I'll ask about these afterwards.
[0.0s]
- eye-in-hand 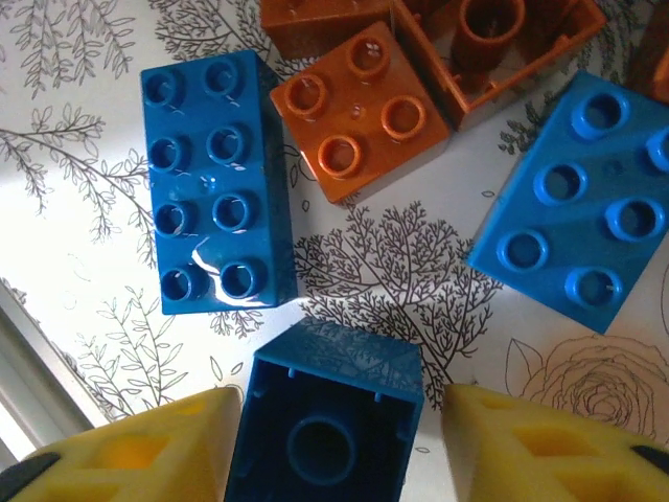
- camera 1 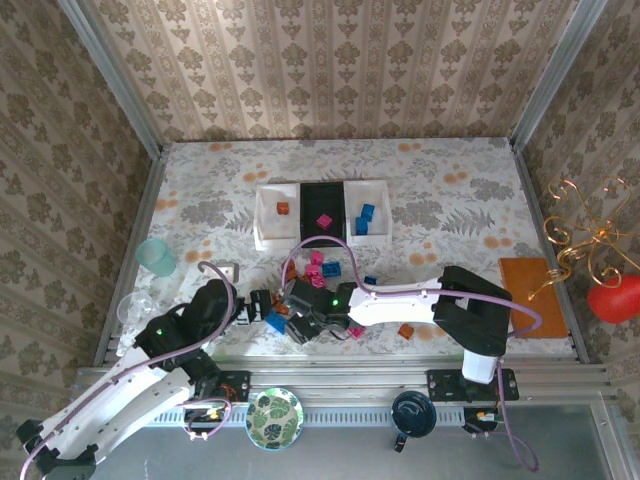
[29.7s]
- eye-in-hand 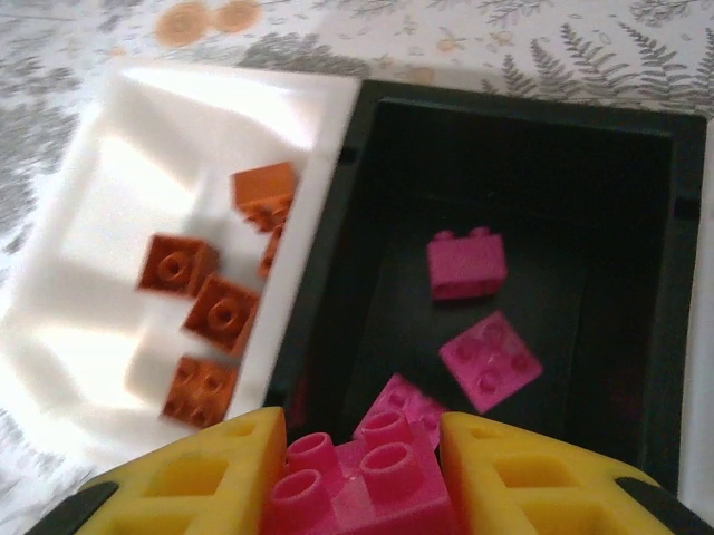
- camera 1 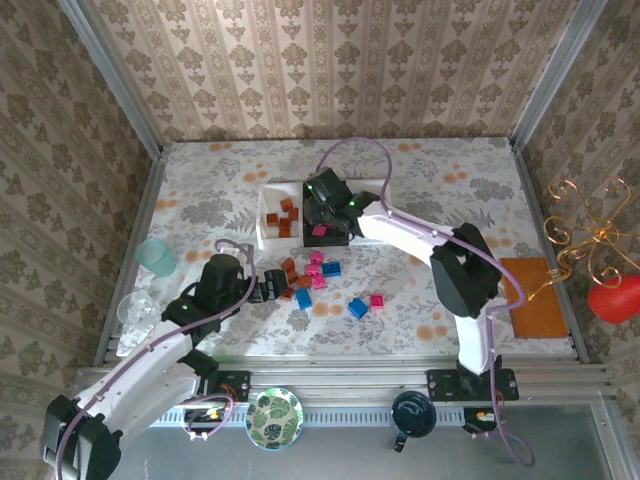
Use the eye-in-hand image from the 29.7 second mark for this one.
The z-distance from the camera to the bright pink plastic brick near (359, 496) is 7 centimeters.
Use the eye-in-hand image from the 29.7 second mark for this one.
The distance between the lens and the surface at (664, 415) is 12 centimeters.
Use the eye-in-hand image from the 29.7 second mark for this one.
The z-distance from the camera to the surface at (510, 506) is 6 centimeters.
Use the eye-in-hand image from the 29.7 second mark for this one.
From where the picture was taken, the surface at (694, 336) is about 12 centimeters away.
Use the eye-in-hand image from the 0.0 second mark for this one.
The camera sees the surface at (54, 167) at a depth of 13 centimeters.
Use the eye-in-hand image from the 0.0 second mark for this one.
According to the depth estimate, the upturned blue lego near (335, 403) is 8 centimeters from the camera.
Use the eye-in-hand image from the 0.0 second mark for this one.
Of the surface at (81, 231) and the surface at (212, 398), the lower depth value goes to the surface at (212, 398).
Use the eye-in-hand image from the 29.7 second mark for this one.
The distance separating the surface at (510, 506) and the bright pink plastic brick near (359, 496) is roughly 3 centimeters.
